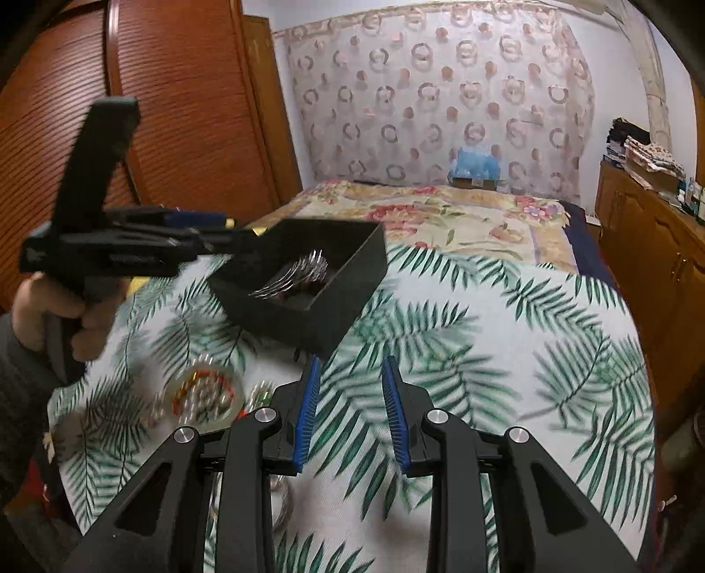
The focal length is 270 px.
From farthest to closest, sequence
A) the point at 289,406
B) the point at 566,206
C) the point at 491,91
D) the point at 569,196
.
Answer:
the point at 569,196, the point at 491,91, the point at 566,206, the point at 289,406

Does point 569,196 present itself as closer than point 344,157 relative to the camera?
Yes

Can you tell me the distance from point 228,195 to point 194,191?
187 mm

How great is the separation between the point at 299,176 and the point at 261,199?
1172mm

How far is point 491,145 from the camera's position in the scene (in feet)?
4.946

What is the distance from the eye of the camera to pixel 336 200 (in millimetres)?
1312

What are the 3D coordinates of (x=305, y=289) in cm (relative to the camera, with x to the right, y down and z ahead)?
(-4.6, -0.8, 27.3)

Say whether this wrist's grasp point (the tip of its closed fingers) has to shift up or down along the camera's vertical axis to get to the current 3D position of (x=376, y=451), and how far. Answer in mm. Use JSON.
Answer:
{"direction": "down", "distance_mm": 58}

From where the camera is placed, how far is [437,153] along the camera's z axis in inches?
68.10

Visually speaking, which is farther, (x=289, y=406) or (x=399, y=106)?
(x=399, y=106)

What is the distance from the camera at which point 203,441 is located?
68mm

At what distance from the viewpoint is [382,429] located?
15.8cm

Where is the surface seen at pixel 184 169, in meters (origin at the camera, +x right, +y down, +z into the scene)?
(-0.678, -0.518, 0.864)

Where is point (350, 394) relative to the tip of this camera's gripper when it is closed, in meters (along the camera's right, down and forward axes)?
(-0.001, 0.031, 0.053)

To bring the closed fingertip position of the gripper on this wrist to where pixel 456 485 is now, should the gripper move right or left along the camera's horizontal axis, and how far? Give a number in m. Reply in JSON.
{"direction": "right", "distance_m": 0.024}

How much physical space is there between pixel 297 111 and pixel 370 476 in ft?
8.213

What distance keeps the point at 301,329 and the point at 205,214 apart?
140mm

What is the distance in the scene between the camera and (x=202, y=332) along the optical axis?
26.2cm

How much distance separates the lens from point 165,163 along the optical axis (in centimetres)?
77.9

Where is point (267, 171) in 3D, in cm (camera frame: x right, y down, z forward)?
(-44.6, -66.8, 128.9)

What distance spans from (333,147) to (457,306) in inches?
86.96

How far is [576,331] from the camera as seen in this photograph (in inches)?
6.84

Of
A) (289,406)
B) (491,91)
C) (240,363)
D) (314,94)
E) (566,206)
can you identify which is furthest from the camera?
(314,94)

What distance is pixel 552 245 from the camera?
768 millimetres

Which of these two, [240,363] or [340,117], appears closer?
[240,363]

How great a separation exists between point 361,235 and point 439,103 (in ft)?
6.155

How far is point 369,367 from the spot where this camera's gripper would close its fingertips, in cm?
7.1
